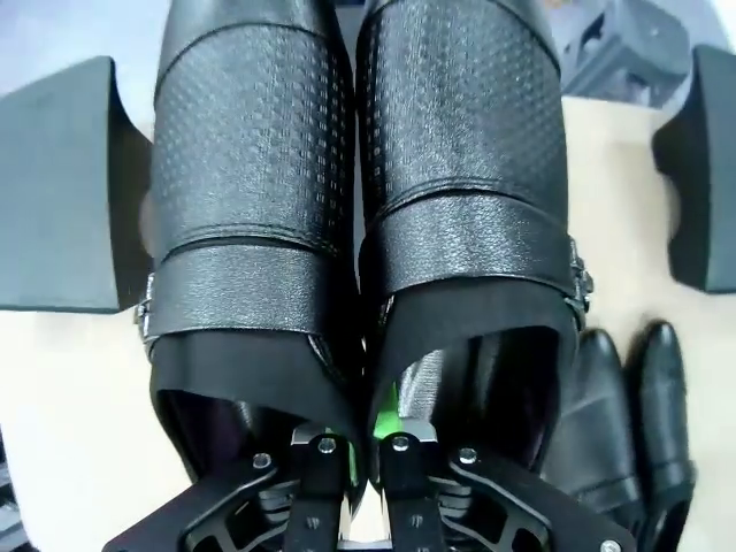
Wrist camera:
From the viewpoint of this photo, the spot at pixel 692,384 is 35.8 cm away.
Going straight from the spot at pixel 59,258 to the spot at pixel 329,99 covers 35.7 cm.
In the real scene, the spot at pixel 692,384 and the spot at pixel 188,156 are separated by 51.3 cm, point to point.
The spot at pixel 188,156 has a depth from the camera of 11.4 cm.
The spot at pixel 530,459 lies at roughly 12.6 cm from the camera.
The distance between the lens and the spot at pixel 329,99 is 12.4 cm.
